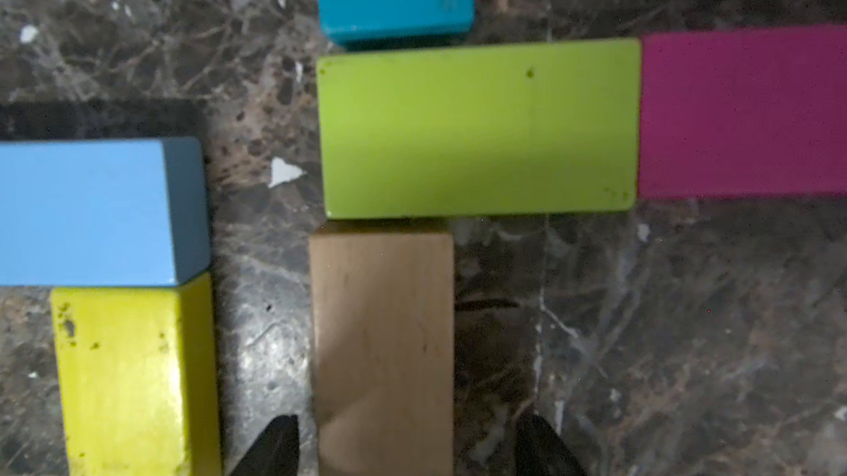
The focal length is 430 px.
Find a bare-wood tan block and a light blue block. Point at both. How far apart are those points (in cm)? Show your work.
Bare-wood tan block: pixel (378, 268), depth ≈ 8.6 cm
Light blue block: pixel (9, 214), depth ≈ 8.8 cm
Offset in the image plane ≈ 7.8 cm
Depth offset = 8.8 − 8.6 = 0.2 cm
Distance = √(offset in the image plane² + depth offset²) = √(7.8² + 0.2²) = 7.8 cm
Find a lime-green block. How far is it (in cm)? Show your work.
Pixel: (495, 129)
Edge pixels: (321, 139), (638, 123)
Apparent size = √((638 − 321)² + (139 − 123)²) = 317 px
Physical size ≈ 6.0 cm
Distance = focal length × physical size ÷ apparent size = 430 × 6.0 ÷ 317 = 8.1 cm
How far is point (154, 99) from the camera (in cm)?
9.8
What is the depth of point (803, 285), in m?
0.10
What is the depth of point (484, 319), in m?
0.10
